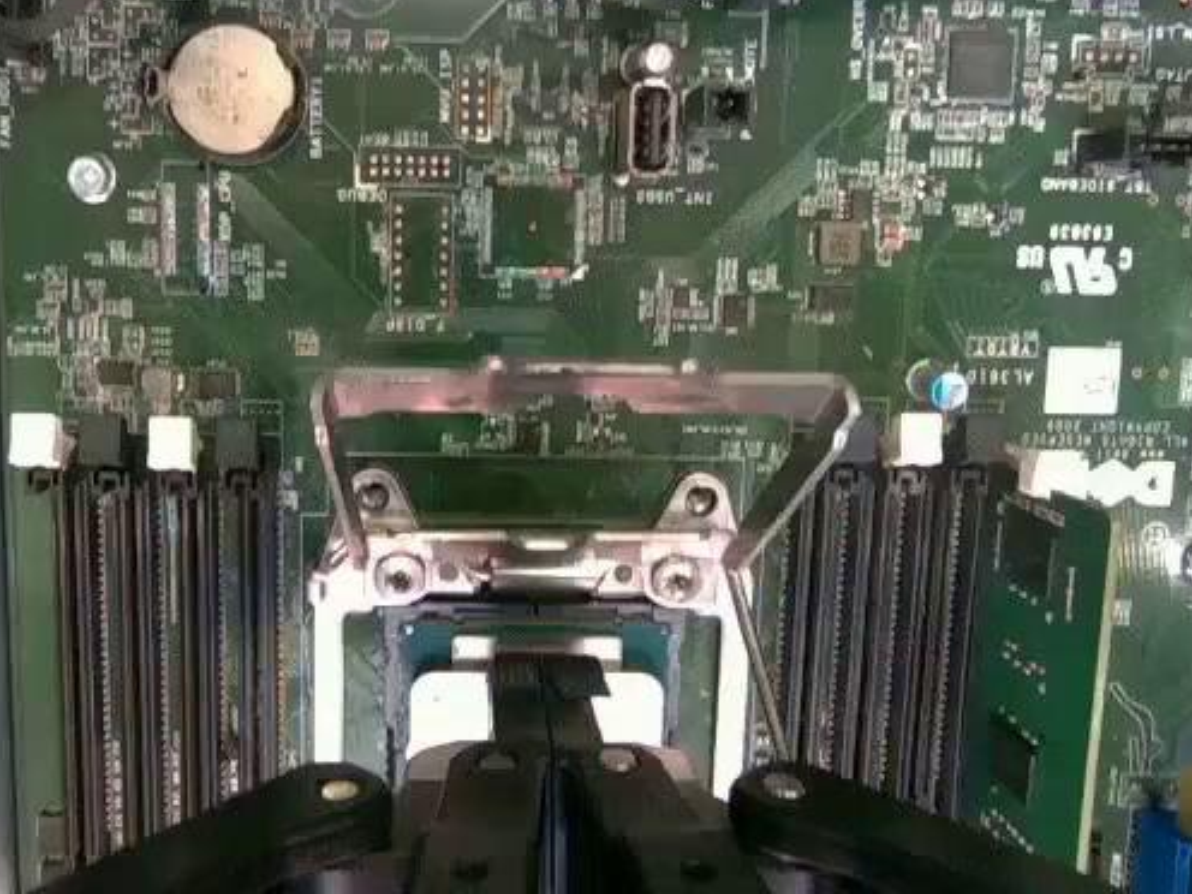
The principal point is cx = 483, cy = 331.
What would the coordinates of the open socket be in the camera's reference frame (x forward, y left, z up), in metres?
[0.152, -0.008, -0.039]

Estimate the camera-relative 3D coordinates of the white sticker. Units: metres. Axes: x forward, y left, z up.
[0.165, -0.105, -0.009]

